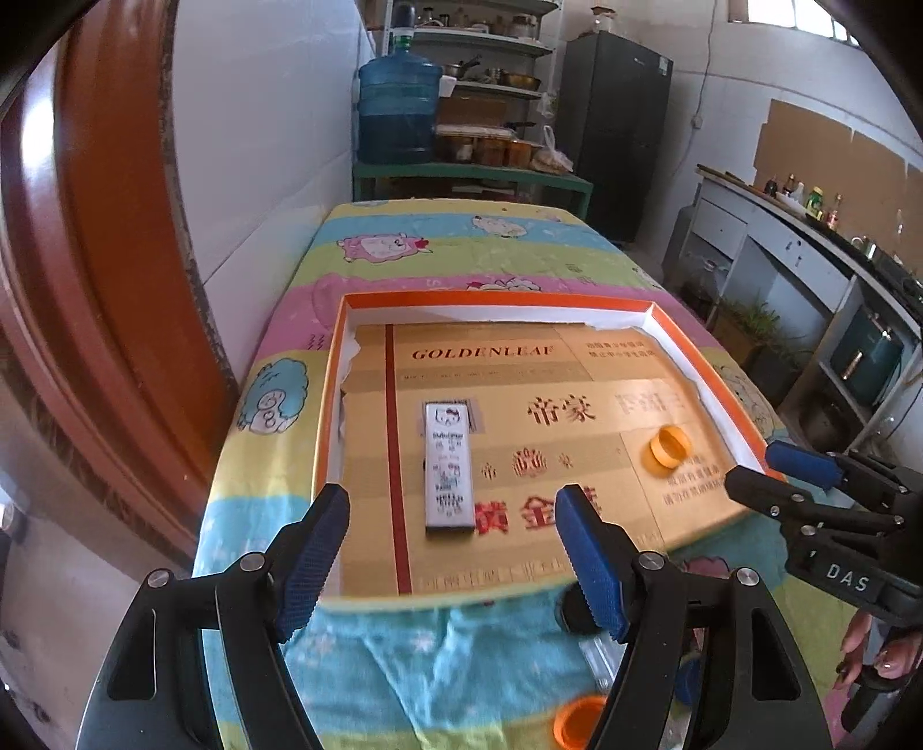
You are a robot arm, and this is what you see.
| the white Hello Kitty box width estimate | 2.5cm. |
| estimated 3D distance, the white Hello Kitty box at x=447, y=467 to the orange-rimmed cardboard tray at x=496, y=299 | 16.7cm. |
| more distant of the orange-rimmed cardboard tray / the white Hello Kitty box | The orange-rimmed cardboard tray. |
